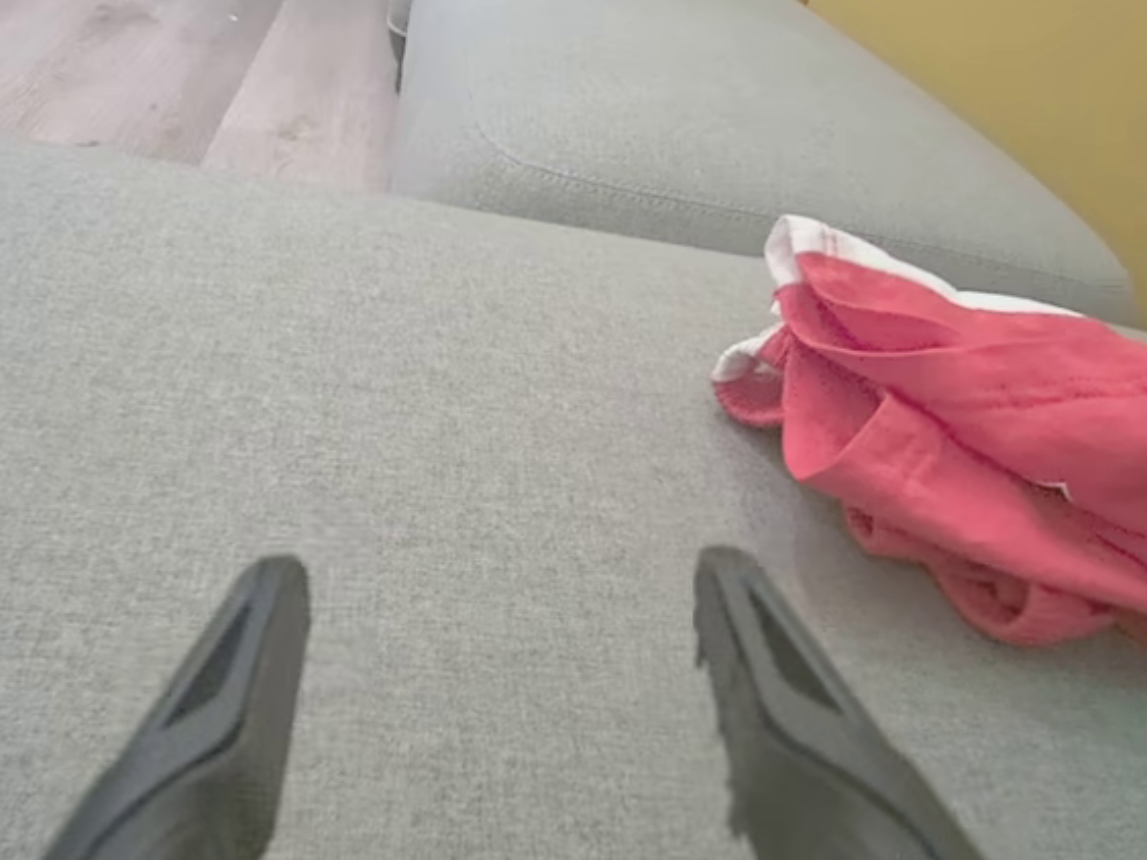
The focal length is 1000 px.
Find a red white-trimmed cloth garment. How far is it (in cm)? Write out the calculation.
Location: (1035, 465)
Opposite edges: (983, 628), (1097, 323)
Apparent size = sqrt((1097 - 983)^2 + (628 - 323)^2) = 326 px
True size: about 8.8 cm
Distance from the camera = focal length * true size / apparent size = 1000 * 8.8 / 326 = 27.0 cm
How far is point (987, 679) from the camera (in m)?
0.262
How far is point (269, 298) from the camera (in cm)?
34.2
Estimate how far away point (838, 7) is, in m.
1.471
